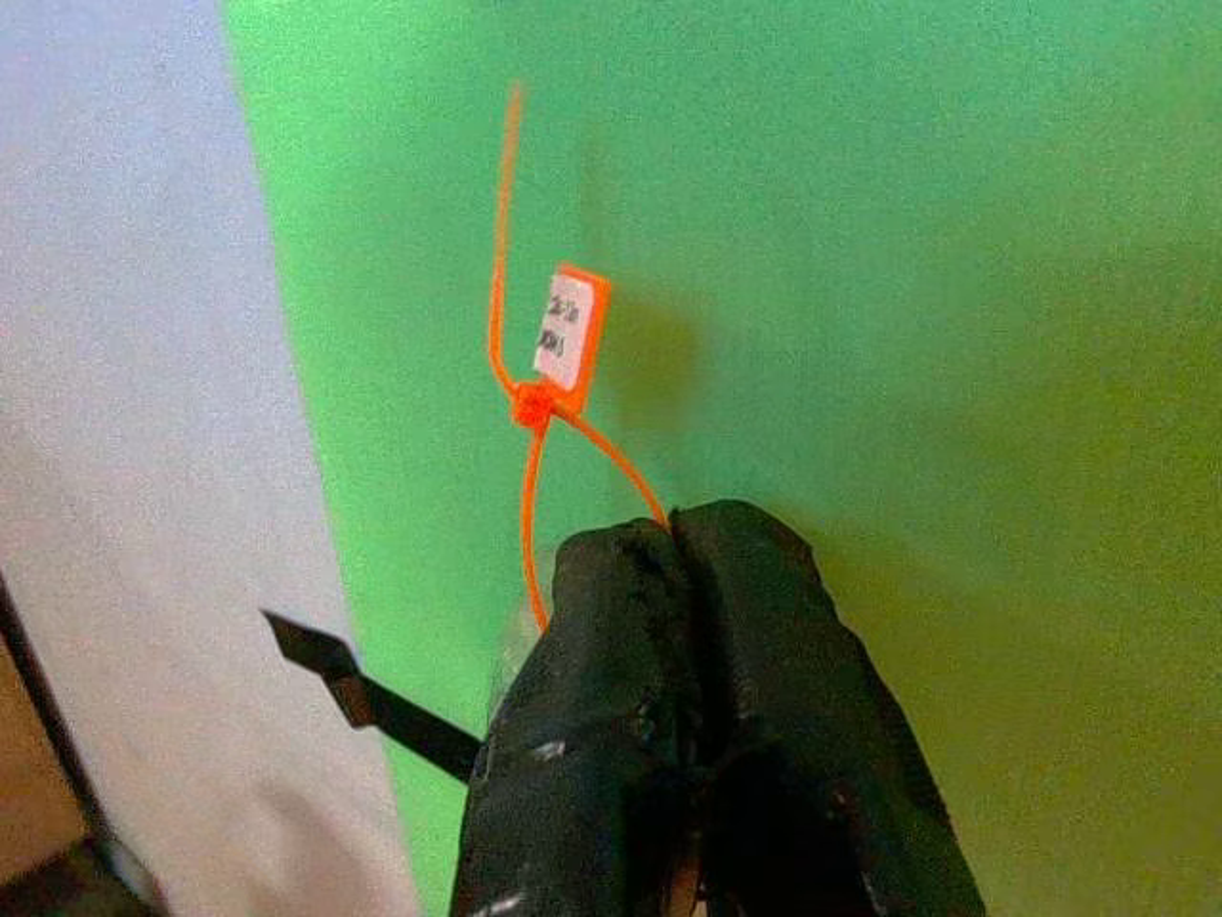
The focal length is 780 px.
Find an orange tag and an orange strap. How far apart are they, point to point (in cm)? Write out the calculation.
Orange tag: at (566, 348), depth ≈ 10.3 cm
Orange strap: at (531, 405), depth ≈ 10.5 cm
Offset across the image ≈ 0.9 cm
Depth offset = 10.5 - 10.3 = 0.2 cm
Distance = √(offset across the image² + depth offset²) = √(0.9² + 0.2²) = 0.9 cm
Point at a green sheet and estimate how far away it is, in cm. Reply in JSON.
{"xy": [905, 239], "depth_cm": 8.0}
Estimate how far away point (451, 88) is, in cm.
11.4
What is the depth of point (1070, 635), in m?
0.084
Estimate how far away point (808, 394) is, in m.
0.093
